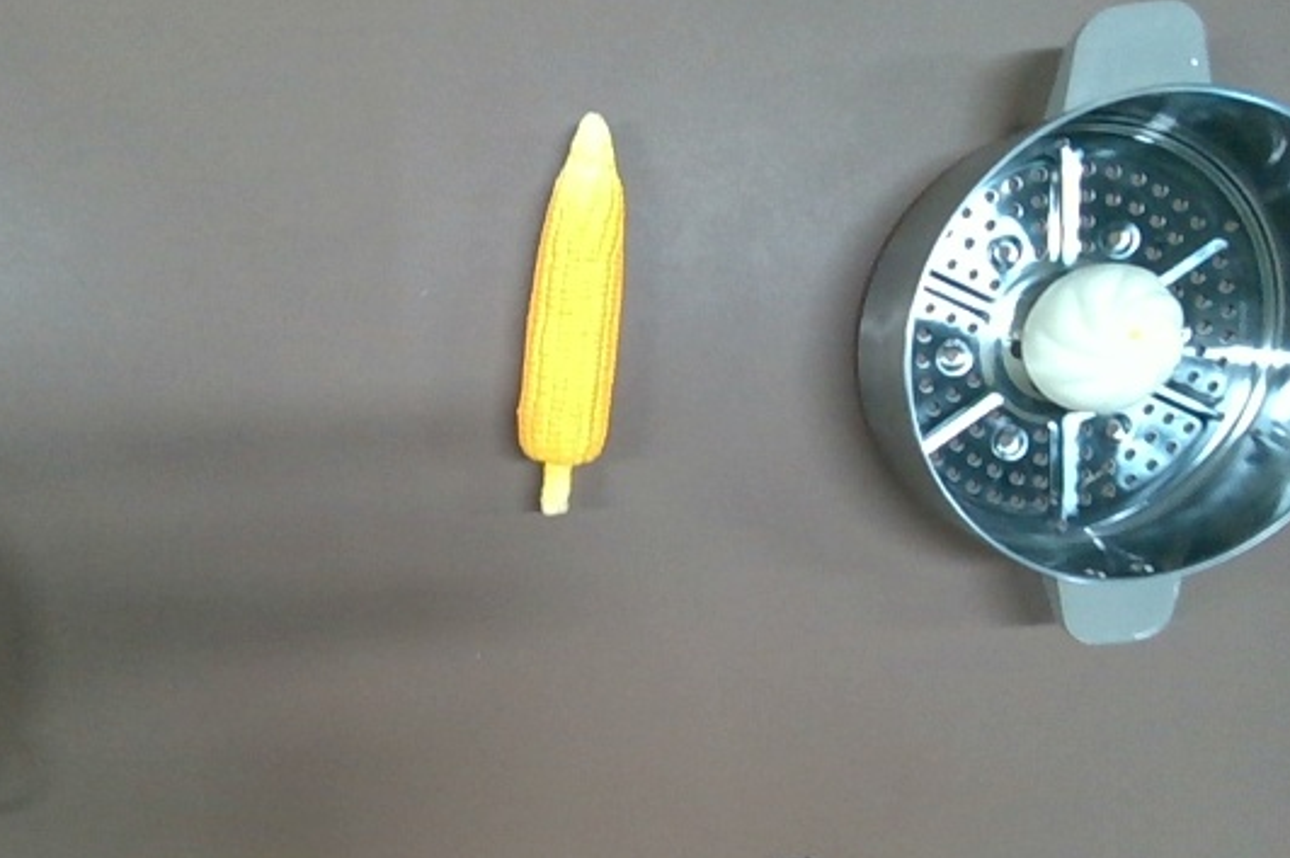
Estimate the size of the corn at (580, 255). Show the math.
True size ≈ 20.7 cm
Edge pixels: (553, 513), (596, 115)
Apparent size = √((596 - 553)² + (513 - 115)²) = 400 px
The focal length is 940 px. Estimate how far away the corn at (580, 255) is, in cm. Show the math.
Depth = focal length × true size / apparent size = 940 × 20.7 / 400 = 48.6 cm
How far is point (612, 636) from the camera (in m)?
0.567
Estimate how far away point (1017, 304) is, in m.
0.520
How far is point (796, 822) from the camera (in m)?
0.596
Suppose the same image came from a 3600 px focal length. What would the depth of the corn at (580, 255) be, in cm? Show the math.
Depth = focal length × true size / apparent size = 3600 × 20.7 / 400 = 186.3 cm
